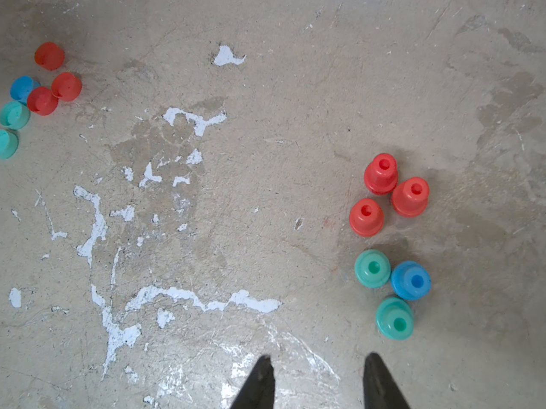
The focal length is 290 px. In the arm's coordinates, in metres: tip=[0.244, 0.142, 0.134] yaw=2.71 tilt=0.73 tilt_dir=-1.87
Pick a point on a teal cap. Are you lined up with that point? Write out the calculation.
Teal cap: pixel (373, 269)
Spot straight below the gripper: (337, 325)
Error right in the picture ≈ 0.026 m
Error up in the picture ≈ 0.037 m
Picture right, in the arm's axes = (cos(yaw), sin(yaw)) = (cos(2.71), sin(2.71)) = (-0.908, 0.418)
Picture up, in the arm's axes = (-sin(yaw), cos(yaw)) = (-0.418, -0.908)
Move = error right × picture right + error up × picture up = 0.026 × (-0.908, 0.418) + 0.037 × (-0.418, -0.908) = (-0.039, -0.023) m
New position = tip + move = (0.244, 0.142) + (-0.039, -0.023) = (0.205, 0.119) m
Length of the move = √((-0.039)² + (-0.023)²) = 0.045 m
Lined up (within 0.02 m)? 0.045 ≥ 0.02, so no
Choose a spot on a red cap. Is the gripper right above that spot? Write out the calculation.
Red cap: pixel (382, 171)
Spot straight below the gripper: (337, 325)
Error right in the picture ≈ 0.034 m
Error up in the picture ≈ 0.099 m
Picture right, in the arm's axes = (cos(yaw), sin(yaw)) = (cos(2.71), sin(2.71)) = (-0.908, 0.418)
Picture up, in the arm's axes = (-sin(yaw), cos(yaw)) = (-0.418, -0.908)
Move = error right × picture right + error up × picture up = 0.034 × (-0.908, 0.418) + 0.099 × (-0.418, -0.908) = (-0.072, -0.076) m
New position = tip + move = (0.244, 0.142) + (-0.072, -0.076) = (0.172, 0.066) m
Length of the move = √((-0.072)² + (-0.076)²) = 0.105 m
Lined up (within 0.02 m)? 0.105 ≥ 0.02, so no
